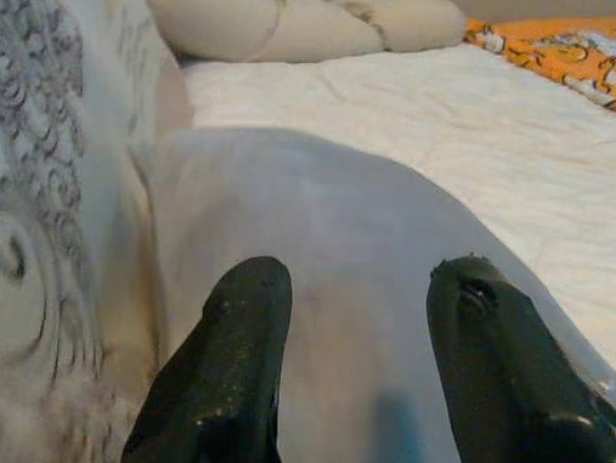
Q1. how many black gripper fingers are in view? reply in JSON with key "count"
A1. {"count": 2}

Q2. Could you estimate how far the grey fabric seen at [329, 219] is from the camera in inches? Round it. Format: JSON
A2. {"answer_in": 8}

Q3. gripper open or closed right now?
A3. The gripper is open.

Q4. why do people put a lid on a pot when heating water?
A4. A lid traps heat and steam, so the water boils faster.

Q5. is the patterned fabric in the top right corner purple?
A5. No, the patterned fabric in the top right corner is orange.

